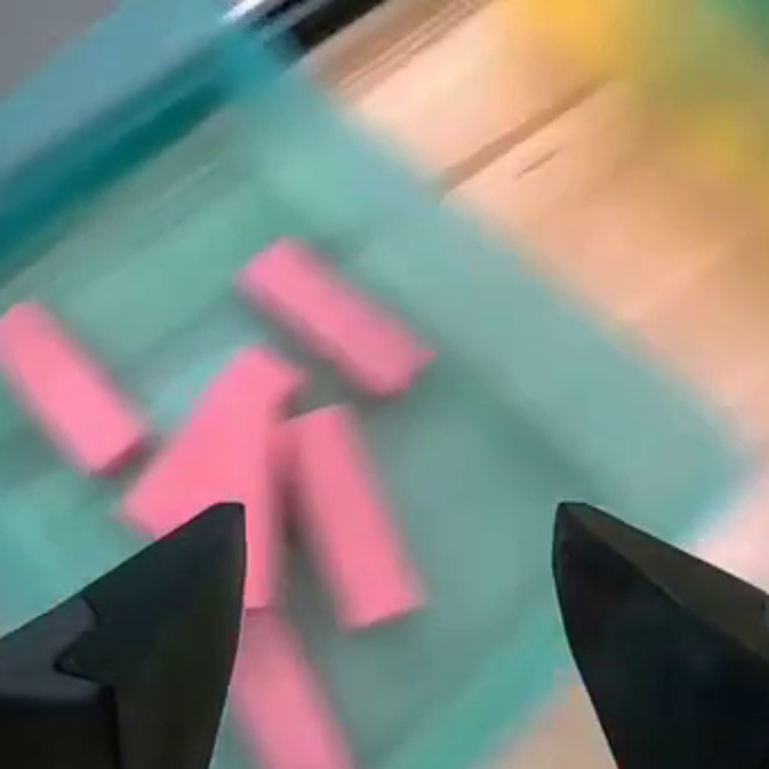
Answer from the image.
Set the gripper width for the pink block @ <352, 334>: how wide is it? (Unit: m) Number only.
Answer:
0.028
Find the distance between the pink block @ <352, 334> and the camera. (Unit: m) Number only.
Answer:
0.275
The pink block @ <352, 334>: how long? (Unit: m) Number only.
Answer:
0.078
